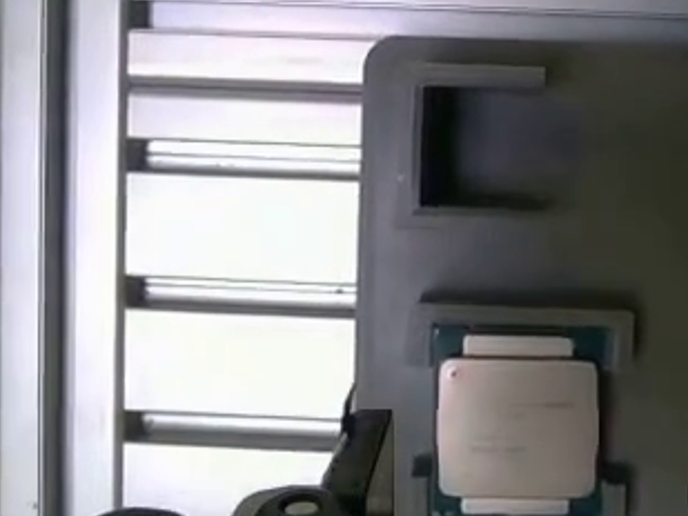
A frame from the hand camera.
The depth at point (381, 130) is 24 centimeters.
Measured point to point, point (7, 379) and point (502, 136) are 16 centimeters apart.
As for point (10, 285) and the small silvery square cpu at (519, 439), the farther away is point (10, 285).
Between point (546, 181) and point (7, 379), the nearer to the camera turns out to be point (546, 181).
